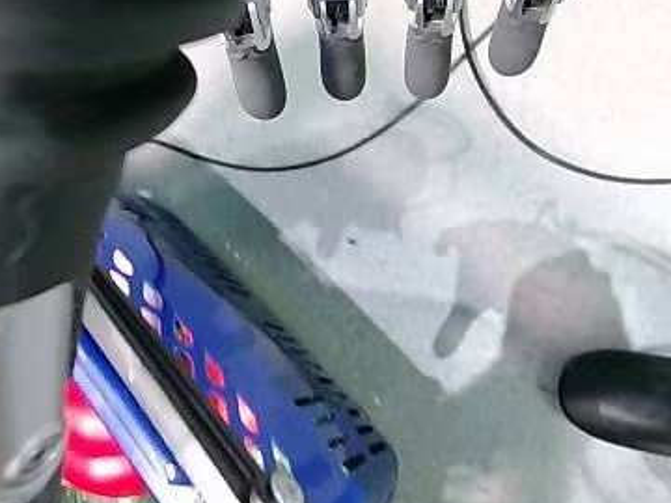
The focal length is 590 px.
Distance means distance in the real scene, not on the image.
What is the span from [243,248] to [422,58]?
0.430 metres

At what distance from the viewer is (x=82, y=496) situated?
0.410 meters

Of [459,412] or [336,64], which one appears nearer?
[336,64]

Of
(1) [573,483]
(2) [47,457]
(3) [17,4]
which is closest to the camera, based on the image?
(3) [17,4]

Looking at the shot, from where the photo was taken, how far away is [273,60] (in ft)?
0.512

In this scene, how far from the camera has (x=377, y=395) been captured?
0.548 metres

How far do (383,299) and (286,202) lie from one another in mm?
138

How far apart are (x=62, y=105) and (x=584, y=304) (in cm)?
52.0

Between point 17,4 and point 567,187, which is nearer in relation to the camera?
point 17,4

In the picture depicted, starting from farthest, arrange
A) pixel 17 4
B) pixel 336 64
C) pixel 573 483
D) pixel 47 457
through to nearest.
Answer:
1. pixel 573 483
2. pixel 336 64
3. pixel 47 457
4. pixel 17 4

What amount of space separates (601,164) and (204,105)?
39.9 centimetres

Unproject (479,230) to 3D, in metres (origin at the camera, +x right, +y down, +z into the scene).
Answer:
(0.133, -0.020, 0.537)

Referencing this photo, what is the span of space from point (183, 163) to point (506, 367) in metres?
0.385

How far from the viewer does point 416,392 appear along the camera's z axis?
1.769 ft

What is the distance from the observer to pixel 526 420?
0.513 metres

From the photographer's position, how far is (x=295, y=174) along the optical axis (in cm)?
59.2

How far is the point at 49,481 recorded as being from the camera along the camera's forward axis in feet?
0.237

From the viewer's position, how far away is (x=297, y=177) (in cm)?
59.0

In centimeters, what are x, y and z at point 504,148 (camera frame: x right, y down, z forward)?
(15.7, -9.6, 53.7)

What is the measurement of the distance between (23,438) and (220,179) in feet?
1.861

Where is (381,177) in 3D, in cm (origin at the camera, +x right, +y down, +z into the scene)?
(4.4, -7.1, 56.7)

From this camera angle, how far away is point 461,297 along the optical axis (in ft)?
1.765
